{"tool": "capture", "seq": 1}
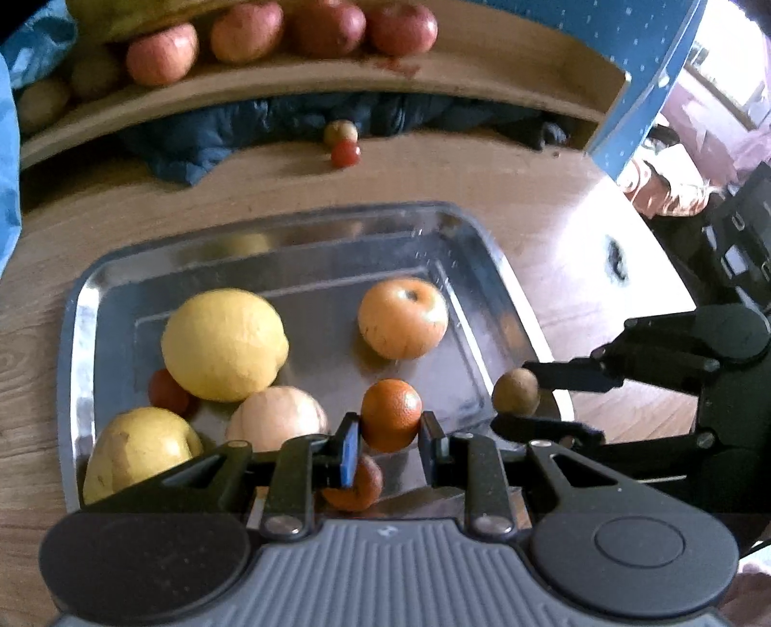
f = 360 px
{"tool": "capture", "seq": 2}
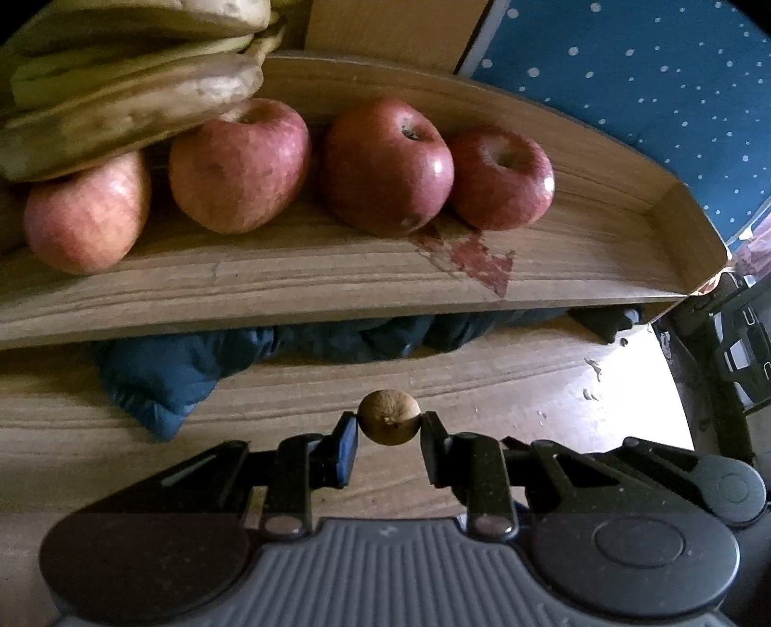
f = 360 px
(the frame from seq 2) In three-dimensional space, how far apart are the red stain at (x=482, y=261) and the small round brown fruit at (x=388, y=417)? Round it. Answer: Best guess: 11 centimeters.
